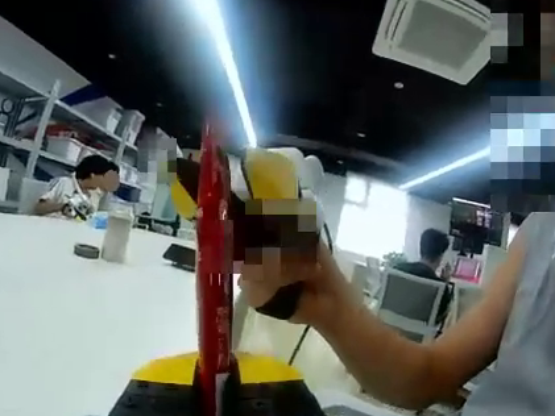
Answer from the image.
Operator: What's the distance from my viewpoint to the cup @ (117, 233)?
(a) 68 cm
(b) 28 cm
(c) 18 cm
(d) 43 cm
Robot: a
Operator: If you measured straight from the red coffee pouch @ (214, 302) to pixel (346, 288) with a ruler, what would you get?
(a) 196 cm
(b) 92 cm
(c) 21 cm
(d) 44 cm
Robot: c
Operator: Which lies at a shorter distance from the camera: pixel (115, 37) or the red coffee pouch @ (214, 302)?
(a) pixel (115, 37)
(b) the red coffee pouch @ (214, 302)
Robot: b
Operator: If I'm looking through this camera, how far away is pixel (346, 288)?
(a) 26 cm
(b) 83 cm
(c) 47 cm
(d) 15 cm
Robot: a
